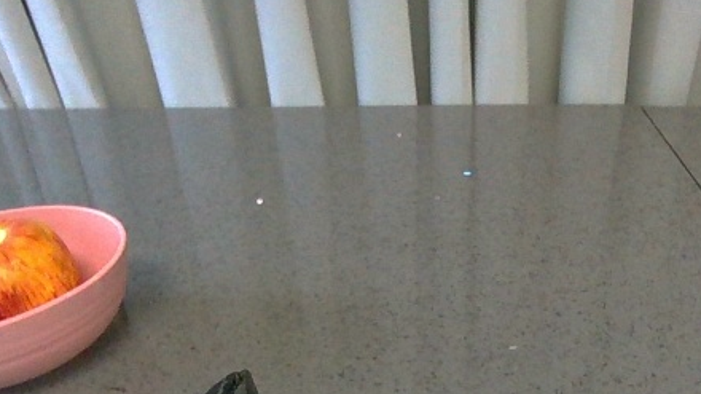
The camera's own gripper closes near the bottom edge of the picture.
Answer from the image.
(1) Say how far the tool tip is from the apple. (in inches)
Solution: 12.7
